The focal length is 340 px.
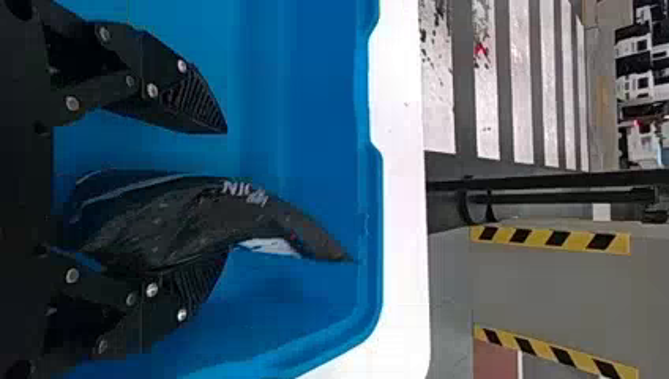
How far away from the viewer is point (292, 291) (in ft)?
0.779

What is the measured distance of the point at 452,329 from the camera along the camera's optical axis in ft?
6.506

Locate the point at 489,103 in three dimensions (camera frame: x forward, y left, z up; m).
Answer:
(2.505, -1.106, 0.623)

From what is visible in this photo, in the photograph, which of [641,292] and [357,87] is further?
[641,292]

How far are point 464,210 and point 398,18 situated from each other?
191.7cm

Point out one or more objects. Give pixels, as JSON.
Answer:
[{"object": "crumpled black packet", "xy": [182, 220]}]

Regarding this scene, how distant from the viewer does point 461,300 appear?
6.771ft

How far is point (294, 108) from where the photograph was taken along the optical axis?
24.6cm

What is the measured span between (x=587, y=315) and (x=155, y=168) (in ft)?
7.033

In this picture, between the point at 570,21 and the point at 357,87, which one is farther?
the point at 570,21

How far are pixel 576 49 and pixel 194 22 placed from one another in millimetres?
5803

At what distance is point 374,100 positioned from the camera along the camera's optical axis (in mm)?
341

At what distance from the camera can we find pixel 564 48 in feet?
13.498

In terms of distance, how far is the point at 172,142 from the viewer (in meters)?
0.203

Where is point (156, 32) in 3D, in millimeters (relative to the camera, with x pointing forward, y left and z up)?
(198, 106, 91)

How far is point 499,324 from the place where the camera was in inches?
80.17

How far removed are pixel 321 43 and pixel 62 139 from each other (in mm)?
160

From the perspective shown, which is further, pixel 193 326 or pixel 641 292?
pixel 641 292
